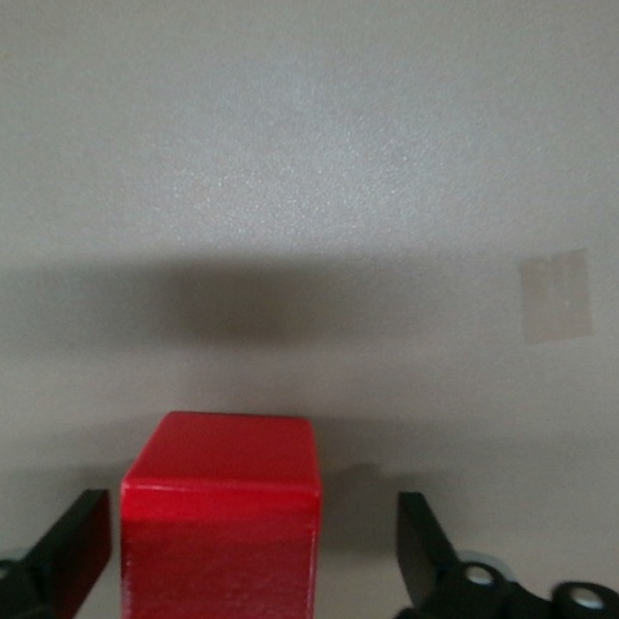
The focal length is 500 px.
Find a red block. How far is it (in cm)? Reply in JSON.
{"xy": [223, 493], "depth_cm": 11.9}
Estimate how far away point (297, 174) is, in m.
0.15
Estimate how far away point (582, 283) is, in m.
0.16
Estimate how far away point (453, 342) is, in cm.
15.9
